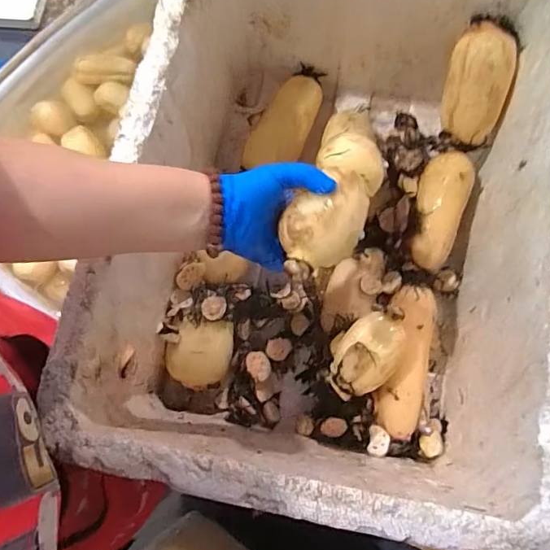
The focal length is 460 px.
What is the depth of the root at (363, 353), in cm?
55.2
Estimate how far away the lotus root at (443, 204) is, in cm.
61.6
